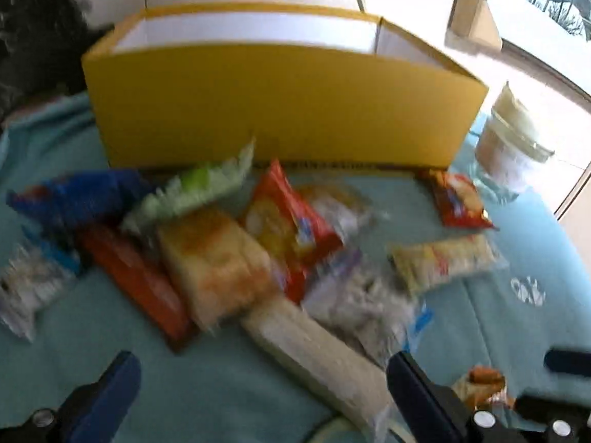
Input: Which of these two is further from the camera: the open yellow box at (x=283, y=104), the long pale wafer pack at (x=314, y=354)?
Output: My answer is the open yellow box.
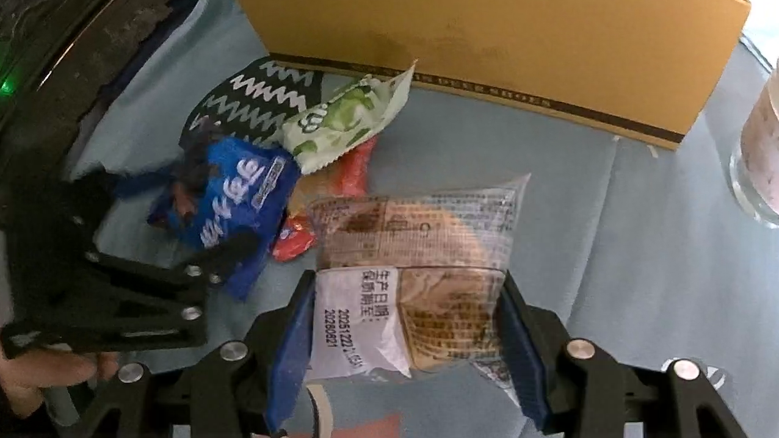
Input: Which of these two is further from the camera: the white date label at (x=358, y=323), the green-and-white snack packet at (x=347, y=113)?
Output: My answer is the green-and-white snack packet.
